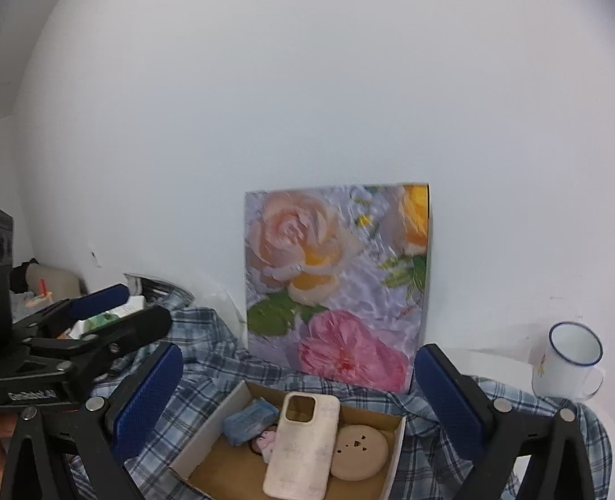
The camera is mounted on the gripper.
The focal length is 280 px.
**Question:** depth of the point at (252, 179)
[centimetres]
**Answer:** 47.6 cm

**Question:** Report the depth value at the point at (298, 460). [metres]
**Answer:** 0.252 m

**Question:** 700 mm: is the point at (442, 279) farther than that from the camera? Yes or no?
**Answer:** No

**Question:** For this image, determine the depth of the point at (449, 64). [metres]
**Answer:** 0.287 m

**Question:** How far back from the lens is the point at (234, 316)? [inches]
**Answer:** 23.0 in

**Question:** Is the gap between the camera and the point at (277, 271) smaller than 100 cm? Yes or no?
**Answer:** Yes

